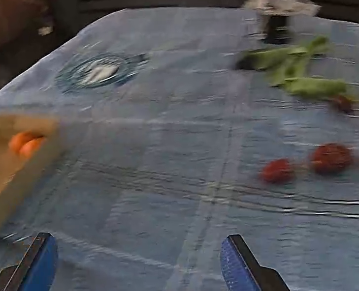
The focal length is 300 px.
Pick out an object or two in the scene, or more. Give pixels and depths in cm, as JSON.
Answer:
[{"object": "blue cloth", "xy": [192, 263], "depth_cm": 21.6}, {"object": "cardboard tray", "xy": [24, 181], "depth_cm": 26.5}]

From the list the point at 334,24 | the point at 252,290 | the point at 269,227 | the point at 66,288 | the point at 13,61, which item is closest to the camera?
the point at 252,290

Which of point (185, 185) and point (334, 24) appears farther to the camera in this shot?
point (334, 24)

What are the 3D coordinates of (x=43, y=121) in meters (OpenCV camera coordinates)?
(-0.150, -0.028, 0.312)

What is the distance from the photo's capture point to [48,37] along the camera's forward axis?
150.7 cm

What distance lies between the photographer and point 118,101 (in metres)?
0.40

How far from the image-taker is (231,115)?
1.132 ft

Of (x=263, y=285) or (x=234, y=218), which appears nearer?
(x=263, y=285)

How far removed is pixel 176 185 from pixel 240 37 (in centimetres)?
36.1

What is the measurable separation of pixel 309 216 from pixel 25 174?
263 millimetres

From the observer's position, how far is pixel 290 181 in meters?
0.27

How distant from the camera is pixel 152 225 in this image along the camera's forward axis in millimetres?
246

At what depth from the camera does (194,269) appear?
0.21 m

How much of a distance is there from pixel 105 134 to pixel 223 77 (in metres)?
0.19

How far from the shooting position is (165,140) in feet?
1.07

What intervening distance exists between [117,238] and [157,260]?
41 mm

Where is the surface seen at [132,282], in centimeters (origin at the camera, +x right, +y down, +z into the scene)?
(-3.3, 10.2, 20.6)

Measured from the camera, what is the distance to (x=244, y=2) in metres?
1.20
